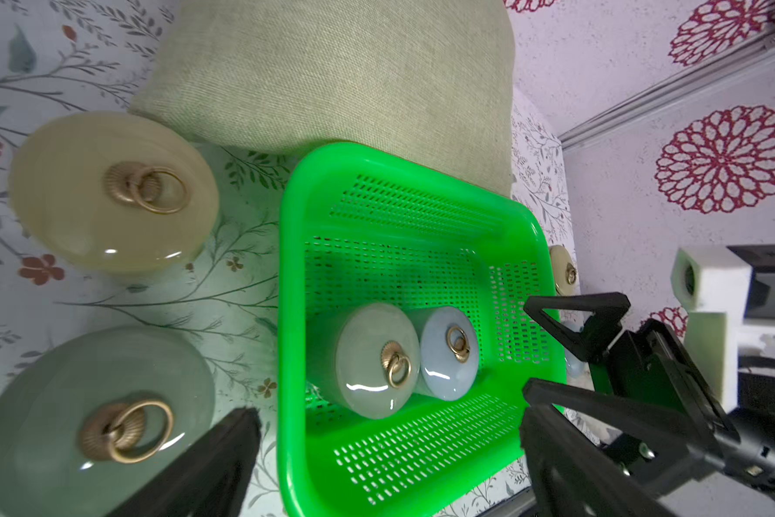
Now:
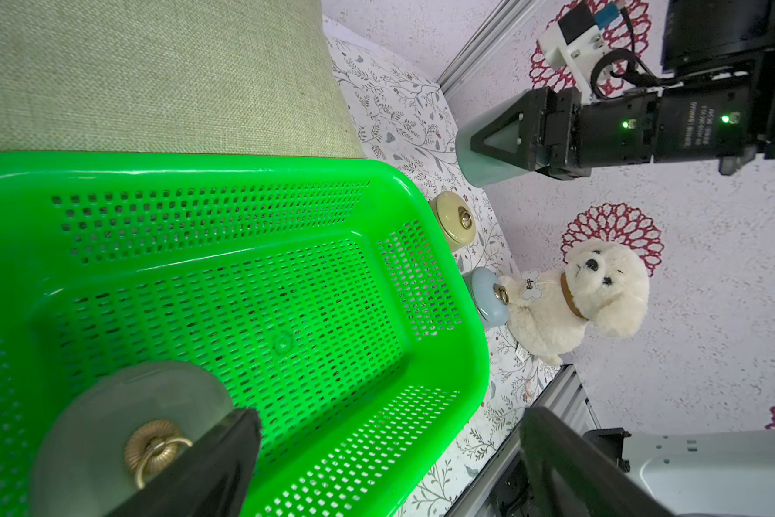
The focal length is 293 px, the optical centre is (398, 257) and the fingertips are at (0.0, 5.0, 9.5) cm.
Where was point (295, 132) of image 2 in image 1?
[483, 168]
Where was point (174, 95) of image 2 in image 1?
[435, 127]
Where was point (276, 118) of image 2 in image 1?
[477, 155]
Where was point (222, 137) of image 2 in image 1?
[444, 160]
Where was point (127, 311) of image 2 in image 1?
[337, 255]
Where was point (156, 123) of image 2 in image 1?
[420, 143]
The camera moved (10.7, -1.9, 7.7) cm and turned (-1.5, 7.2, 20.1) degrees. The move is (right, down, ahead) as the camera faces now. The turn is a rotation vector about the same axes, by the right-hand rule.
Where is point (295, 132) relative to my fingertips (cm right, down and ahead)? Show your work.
Same point in image 1: (483, 168)
Lens distortion: small
With the camera's turn undone = (483, 168) rotated by (1.5, -7.2, -20.1) degrees = (409, 144)
Shift in x = 409 − 295 = 114 px
Pixels from centre = 409 − 398 = 11 px
Depth = (focal length × move right − pixels from centre × move ahead) ÷ shift = (293 × 10.7 − 11 × 7.7) ÷ 114 = (3135.1 − 84.7) ÷ 114 = 3050.4 ÷ 114 = 26.8 cm
Right of the camera ≈ -9.4 cm
Down from the camera ≈ -10.7 cm
Offset = (right, down, depth) − fingertips = (-9.4, -10.7, 26.8) − (0.0, 5.0, 9.5) = (-9.4, -15.7, 17.3) cm
If I closed now, would that point be between the fingertips? no
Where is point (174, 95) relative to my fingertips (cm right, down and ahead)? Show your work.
Same point in image 1: (435, 127)
Lens distortion: small
With the camera's turn undone = (435, 127) rotated by (1.5, -7.2, -20.1) degrees = (350, 119)
Shift in x = 350 − 174 = 176 px
Pixels from centre = 350 − 398 = -48 px
Depth = (focal length × move right − pixels from centre × move ahead) ÷ shift = (293 × 10.7 − (-48) × 7.7) ÷ 176 = (3135.1 − (-369.6)) ÷ 176 = 3504.7 ÷ 176 = 19.9 cm
Right of the camera ≈ -15.2 cm
Down from the camera ≈ -10.3 cm
Offset = (right, down, depth) − fingertips = (-15.2, -10.3, 19.9) − (0.0, 5.0, 9.5) = (-15.2, -15.3, 10.4) cm
If I closed now, would that point be between the fingertips? no
